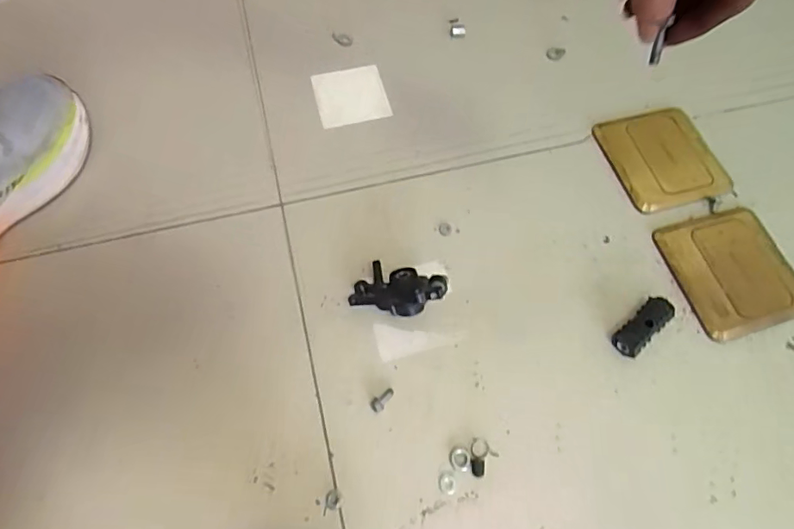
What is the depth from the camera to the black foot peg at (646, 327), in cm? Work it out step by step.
Edge pixels: (668, 300), (617, 351)
Actual size parallel to the image plane ~ 6.5 cm
Apparent size = sqrt((668 - 617)**2 + (351 - 300)**2) = 72 px
Focal length ~ 510 px
Depth = focal length * actual size / apparent size = 510 * 6.5 / 72 = 46.0 cm
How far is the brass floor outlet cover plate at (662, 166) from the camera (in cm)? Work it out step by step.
Edge pixels: (592, 128), (732, 191)
Actual size parallel to the image plane ~ 16.9 cm
Apparent size = sqrt((732 - 592)**2 + (191 - 128)**2) = 154 px
Depth = focal length * actual size / apparent size = 510 * 16.9 / 154 = 56.0 cm
